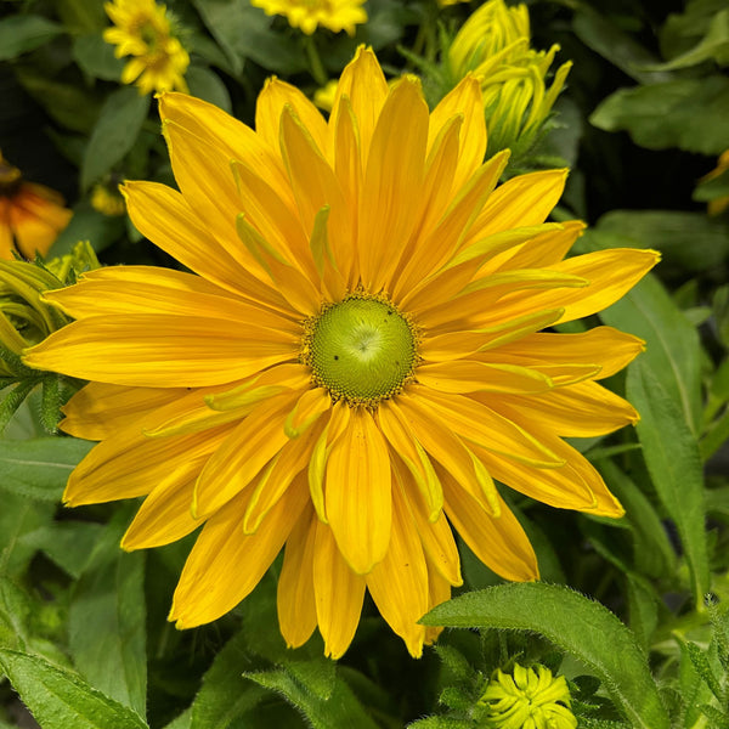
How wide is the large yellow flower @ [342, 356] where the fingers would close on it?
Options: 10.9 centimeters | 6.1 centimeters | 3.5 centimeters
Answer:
10.9 centimeters
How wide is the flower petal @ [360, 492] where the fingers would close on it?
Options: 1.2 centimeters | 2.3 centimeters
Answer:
1.2 centimeters
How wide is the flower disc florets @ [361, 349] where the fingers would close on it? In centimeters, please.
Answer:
2.1 centimeters
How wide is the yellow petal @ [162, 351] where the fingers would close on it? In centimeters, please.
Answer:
1.3 centimeters
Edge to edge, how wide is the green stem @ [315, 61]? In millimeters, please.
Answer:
3 millimeters
